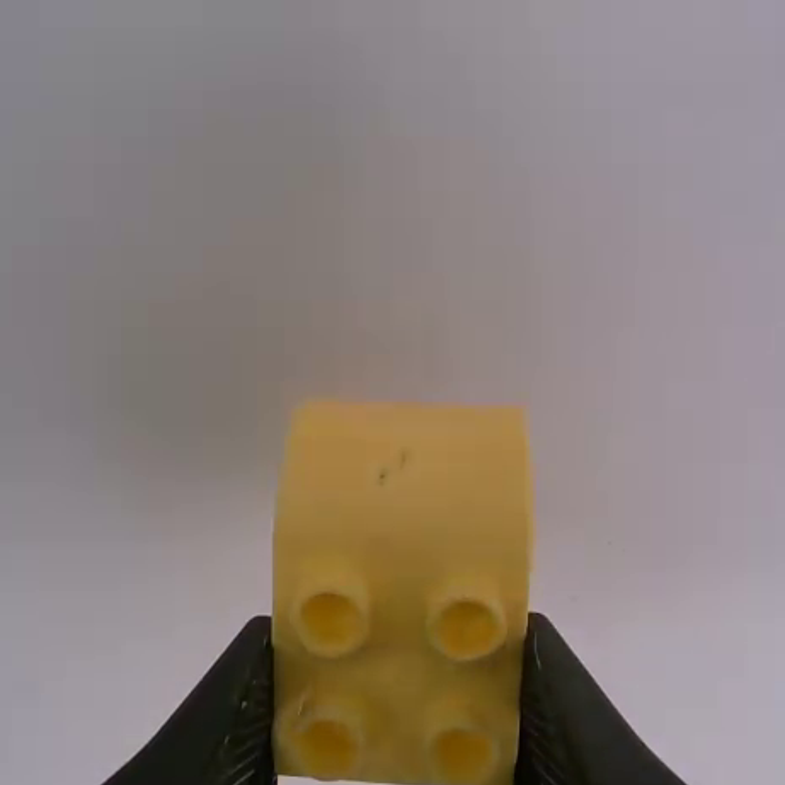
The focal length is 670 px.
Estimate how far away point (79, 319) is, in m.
0.115
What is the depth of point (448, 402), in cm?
13.3
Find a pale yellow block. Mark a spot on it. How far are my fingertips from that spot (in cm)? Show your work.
Where the fingertips would meet: pixel (384, 656), depth ≈ 9.5 cm
Pale yellow block: pixel (406, 515), depth ≈ 8.4 cm
Forward = object depth - fingertip depth = 8.4 - 9.5 = -1.1 cm
Right of the fingertips ≈ 0.3 cm
Down from the fingertips ≈ -2.2 cm
Straight-line distance = sqrt(forward^2 + right^2 + down^2) = sqrt((-1.1)^2 + 0.3^2 + (-2.2)^2) = 2.5 cm
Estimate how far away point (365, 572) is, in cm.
8.4
